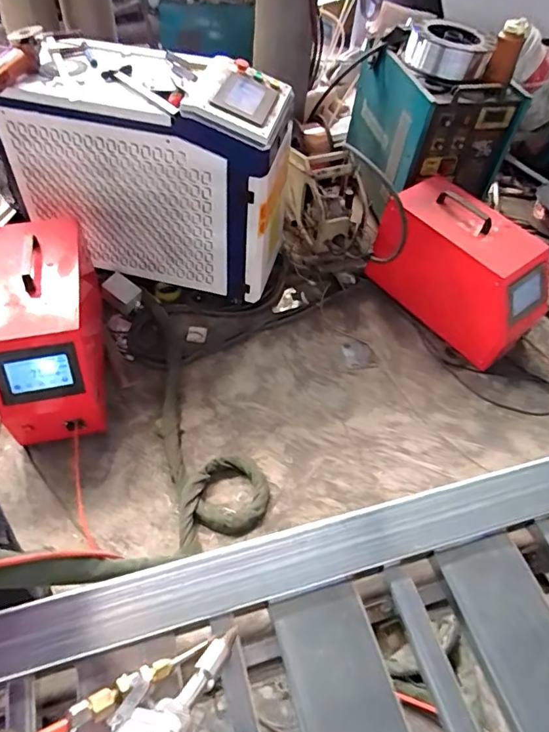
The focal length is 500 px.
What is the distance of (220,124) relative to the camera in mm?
1258

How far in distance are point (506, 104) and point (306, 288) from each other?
920 millimetres

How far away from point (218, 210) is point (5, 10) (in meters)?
1.292

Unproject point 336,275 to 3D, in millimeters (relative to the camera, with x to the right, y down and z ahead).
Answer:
(227, -337, 1847)

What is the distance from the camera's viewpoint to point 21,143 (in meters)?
1.379

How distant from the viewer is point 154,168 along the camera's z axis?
1364mm

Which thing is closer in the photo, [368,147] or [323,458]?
[323,458]

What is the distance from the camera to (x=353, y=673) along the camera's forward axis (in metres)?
0.417

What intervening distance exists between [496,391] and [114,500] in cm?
124.3

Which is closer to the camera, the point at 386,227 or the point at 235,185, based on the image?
the point at 235,185

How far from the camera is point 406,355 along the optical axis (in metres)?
1.747

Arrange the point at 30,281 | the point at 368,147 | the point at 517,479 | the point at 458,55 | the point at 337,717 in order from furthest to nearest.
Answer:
the point at 368,147 > the point at 458,55 > the point at 30,281 > the point at 517,479 > the point at 337,717

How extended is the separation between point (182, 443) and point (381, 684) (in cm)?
109.9

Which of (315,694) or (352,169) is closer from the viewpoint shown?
(315,694)

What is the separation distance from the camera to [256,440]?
1.500m

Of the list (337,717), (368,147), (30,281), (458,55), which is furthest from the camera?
(368,147)

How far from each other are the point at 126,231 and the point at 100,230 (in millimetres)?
100

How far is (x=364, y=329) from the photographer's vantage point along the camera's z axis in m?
1.824

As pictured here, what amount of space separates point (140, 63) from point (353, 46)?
61.09 inches

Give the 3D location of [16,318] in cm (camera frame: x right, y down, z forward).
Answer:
(-69.8, -12.9, 130.9)

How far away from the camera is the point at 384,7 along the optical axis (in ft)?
7.401

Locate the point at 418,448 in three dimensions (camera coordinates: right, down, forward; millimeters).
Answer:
(423, 241, 1519)

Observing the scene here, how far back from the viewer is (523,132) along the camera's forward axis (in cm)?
241.6
